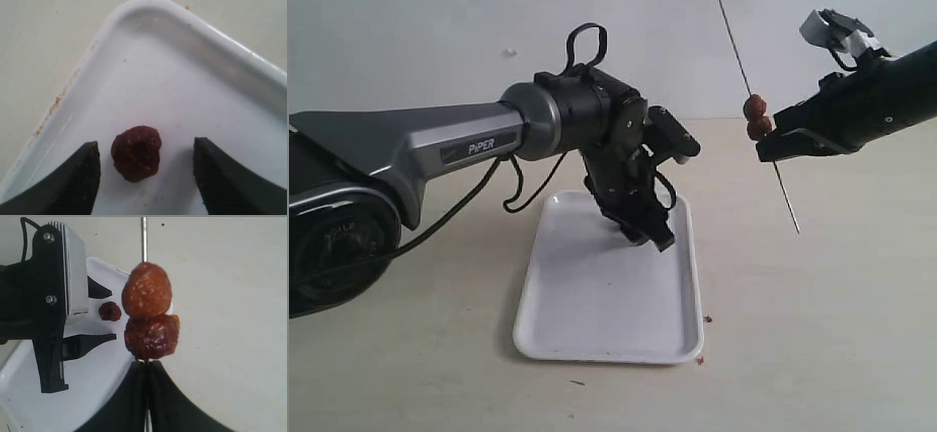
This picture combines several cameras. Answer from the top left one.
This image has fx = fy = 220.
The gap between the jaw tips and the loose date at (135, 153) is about 0.7 cm.
